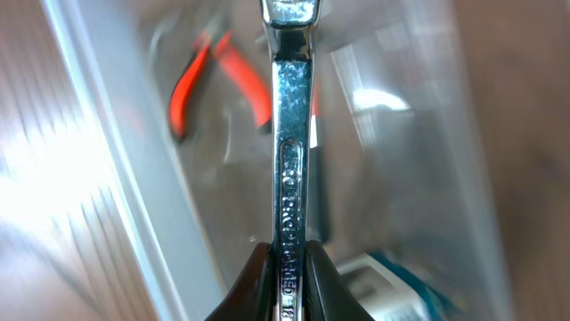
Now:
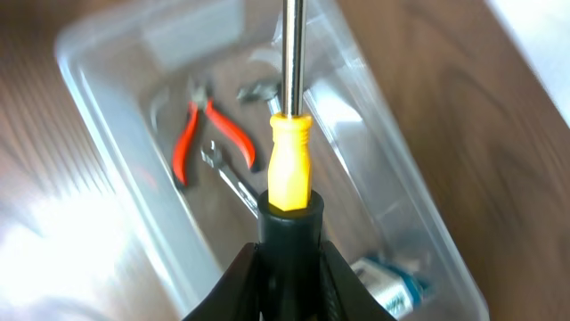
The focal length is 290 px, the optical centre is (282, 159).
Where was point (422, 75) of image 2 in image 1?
[479, 55]
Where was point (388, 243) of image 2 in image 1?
[400, 241]
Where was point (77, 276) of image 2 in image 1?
[36, 223]
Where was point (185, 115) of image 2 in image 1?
[192, 50]
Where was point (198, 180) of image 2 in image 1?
[195, 132]
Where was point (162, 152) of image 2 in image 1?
[158, 91]
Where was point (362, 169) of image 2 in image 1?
[389, 153]
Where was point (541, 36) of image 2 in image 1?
out of view
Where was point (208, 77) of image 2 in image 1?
[228, 4]
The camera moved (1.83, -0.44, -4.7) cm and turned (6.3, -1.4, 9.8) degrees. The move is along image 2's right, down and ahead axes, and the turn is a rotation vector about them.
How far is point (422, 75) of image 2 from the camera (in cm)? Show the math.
Same point in image 1: (479, 55)
Lens distortion: small
Without the rotation = (479, 55) rotated by (-6.3, 1.4, -9.8) degrees = (464, 57)
Disparity in x = 464 - 422 = 42 px
Pixels from centre = 464 - 282 = 182 px
Depth = (focal length * move right - pixels from centre * move ahead) / disparity = (290 * 1.83 - 182 * (-4.7)) / 42 = (530.7 - (-855.4)) / 42 = 1386.1 / 42 = 33.0 cm
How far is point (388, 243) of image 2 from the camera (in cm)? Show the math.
Same point in image 1: (400, 241)
Lens distortion: small
Without the rotation = (400, 241) rotated by (-6.3, 1.4, -9.8) degrees = (428, 254)
Disparity in x = 428 - 388 = 40 px
Pixels from centre = 428 - 282 = 146 px
Depth = (focal length * move right - pixels from centre * move ahead) / disparity = (290 * 1.83 - 146 * (-4.7)) / 40 = (530.7 - (-686.2)) / 40 = 1216.9 / 40 = 30.4 cm
